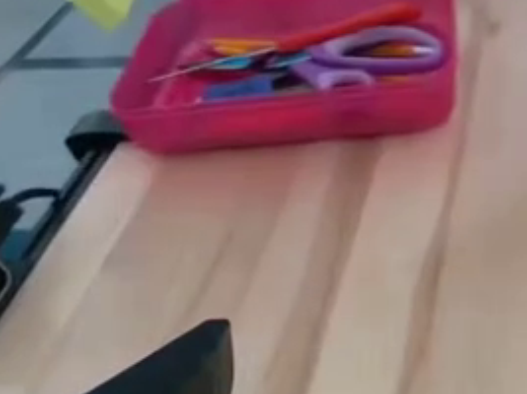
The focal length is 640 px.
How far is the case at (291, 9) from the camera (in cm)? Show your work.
Real size ≈ 21.8 cm
Opposite edges: (154, 16), (452, 3)
Size in pixels = √((452 − 154)² + (16 − 3)²) = 298 px
Distance from the camera = focal length × real size ÷ size in pixels = 640 × 21.8 ÷ 298 = 46.8 cm
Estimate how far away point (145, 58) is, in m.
0.44
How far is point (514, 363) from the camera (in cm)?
26.8
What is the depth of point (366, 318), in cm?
29.8
